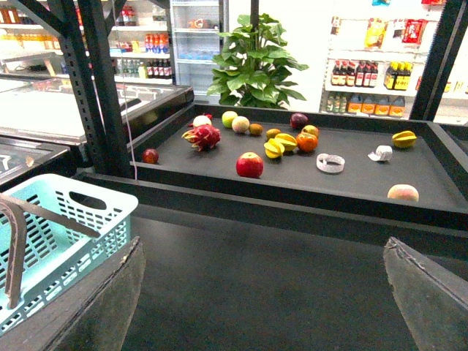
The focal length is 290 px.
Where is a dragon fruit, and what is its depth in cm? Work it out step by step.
Pixel: (203, 135)
Endpoints: (195, 128), (213, 145)
Size in the image = sqrt((213 - 195)^2 + (145 - 128)^2) = 25 px
True size: about 10.4 cm
Depth = focal length * true size / size in the image = 290 * 10.4 / 25 = 120.6 cm
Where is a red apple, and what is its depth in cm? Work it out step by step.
Pixel: (249, 164)
Endpoints: (236, 164), (262, 164)
Size in the image = 262 - 236 = 26 px
True size: about 9.0 cm
Depth = focal length * true size / size in the image = 290 * 9.0 / 26 = 100.4 cm
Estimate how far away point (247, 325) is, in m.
0.55
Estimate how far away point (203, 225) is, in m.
0.80
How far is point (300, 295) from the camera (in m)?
0.60
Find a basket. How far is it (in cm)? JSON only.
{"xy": [54, 270], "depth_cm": 40.2}
